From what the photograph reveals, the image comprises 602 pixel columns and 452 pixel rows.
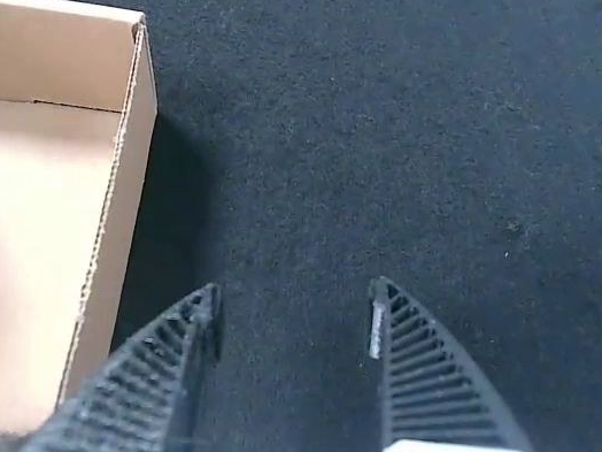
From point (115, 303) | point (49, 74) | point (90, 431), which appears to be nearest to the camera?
point (90, 431)

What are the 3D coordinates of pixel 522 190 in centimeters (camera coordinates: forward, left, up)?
(22.6, -9.3, 1.5)

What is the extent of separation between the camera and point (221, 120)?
0.735 feet

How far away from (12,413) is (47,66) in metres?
0.125

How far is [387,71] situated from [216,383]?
160 millimetres

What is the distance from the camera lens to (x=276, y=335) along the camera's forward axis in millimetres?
186

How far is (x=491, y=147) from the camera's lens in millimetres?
234

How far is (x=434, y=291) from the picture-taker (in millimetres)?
201

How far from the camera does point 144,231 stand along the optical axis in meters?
0.197

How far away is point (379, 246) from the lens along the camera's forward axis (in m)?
0.206

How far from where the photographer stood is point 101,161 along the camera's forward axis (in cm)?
21.0

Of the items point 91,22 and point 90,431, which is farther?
point 91,22

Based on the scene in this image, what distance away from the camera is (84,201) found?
202 mm

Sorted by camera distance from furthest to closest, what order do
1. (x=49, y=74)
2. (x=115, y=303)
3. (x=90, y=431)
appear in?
(x=49, y=74)
(x=115, y=303)
(x=90, y=431)

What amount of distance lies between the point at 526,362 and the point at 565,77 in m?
0.144

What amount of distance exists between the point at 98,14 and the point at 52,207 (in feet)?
0.246

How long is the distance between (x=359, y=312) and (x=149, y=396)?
0.368ft

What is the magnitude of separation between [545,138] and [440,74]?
2.16 inches

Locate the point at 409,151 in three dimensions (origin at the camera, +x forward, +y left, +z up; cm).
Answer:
(22.8, -4.7, 3.2)

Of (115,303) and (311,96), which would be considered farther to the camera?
(311,96)

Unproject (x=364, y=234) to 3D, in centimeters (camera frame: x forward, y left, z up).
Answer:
(20.8, -2.5, -0.3)

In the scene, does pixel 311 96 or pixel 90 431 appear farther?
pixel 311 96

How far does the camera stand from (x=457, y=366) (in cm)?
10.4
